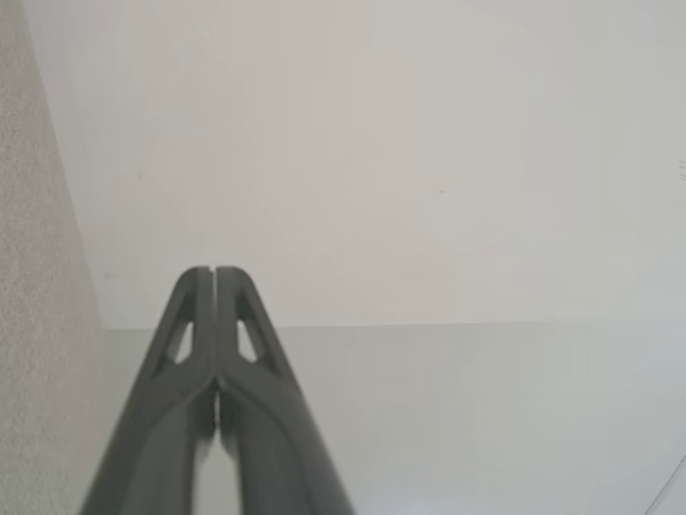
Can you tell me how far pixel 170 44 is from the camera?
1.773 feet

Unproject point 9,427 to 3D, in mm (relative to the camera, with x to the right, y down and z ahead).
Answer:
(-170, 89, 287)

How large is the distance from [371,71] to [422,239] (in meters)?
0.23

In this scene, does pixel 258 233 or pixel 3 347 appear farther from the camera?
pixel 258 233

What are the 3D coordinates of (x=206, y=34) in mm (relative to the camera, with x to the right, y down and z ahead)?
(-129, -217, 539)

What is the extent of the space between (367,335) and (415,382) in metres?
0.11

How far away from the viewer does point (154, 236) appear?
69.7 centimetres

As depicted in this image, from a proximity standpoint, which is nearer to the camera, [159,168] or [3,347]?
[3,347]

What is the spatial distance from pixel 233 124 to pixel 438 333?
0.39 metres

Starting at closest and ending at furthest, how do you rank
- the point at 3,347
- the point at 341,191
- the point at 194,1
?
the point at 3,347, the point at 194,1, the point at 341,191

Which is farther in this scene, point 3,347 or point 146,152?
point 146,152

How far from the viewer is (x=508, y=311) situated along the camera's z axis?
2.592 ft

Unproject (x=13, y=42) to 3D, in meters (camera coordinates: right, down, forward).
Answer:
(-0.187, -0.123, 0.298)

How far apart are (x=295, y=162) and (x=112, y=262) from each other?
27.2cm

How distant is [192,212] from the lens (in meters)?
0.68

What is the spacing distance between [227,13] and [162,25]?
0.212 ft

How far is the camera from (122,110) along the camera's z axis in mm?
579

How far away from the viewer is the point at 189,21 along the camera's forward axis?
1.730 ft

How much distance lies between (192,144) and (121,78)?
0.10 meters

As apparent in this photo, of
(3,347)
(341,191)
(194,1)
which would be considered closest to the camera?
(3,347)

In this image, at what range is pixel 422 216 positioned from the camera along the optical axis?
0.71m

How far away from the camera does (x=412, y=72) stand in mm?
587

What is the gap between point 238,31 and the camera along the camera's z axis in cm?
54.2
